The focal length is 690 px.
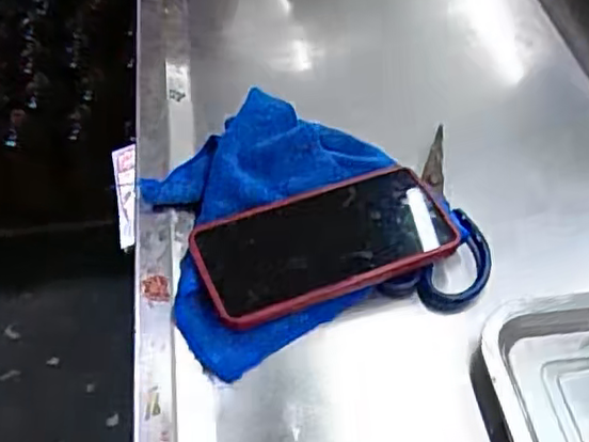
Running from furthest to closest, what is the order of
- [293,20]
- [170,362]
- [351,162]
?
1. [293,20]
2. [351,162]
3. [170,362]

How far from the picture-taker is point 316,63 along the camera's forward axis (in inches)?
54.24

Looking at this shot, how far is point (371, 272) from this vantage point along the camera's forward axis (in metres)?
0.436

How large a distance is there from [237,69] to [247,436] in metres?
1.018

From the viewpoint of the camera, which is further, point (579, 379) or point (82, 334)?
point (82, 334)

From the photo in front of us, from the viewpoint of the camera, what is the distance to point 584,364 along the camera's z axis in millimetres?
431

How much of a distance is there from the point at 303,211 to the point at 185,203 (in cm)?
8.3

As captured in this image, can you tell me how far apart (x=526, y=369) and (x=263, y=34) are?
3.176ft

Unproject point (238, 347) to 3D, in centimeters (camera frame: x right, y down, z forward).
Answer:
(-3.3, 7.6, 41.6)

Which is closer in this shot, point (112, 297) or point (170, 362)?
point (170, 362)

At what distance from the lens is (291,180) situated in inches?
19.47

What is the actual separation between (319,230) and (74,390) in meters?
0.843

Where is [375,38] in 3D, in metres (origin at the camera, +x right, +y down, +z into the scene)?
(0.151, -0.339, 1.301)

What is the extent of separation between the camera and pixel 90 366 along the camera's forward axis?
117.3 centimetres

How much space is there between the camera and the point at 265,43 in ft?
4.250

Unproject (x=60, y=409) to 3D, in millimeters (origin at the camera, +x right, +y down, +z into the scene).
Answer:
(-384, 310, 1148)

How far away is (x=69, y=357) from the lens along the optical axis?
1176 millimetres

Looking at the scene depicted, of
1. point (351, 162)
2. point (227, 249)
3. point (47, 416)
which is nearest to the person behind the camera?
point (227, 249)

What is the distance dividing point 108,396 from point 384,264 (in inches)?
33.14

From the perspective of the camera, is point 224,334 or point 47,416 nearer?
point 224,334

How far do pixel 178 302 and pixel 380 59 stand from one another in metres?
1.012

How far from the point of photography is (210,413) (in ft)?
1.283

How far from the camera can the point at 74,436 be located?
3.691ft
